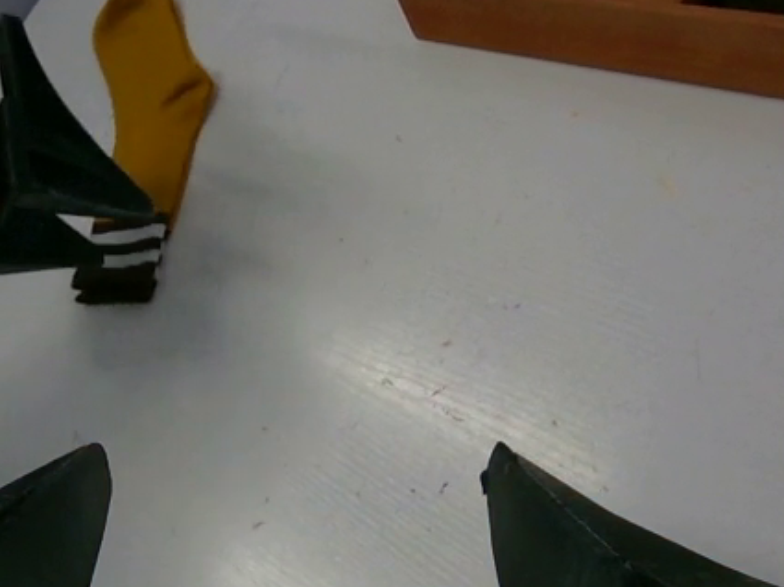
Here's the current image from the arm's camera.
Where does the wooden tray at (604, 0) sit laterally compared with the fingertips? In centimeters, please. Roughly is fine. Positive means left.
-15
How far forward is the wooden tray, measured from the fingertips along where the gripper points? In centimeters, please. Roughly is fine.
30
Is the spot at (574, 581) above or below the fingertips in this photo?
below
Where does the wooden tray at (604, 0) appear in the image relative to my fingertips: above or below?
above
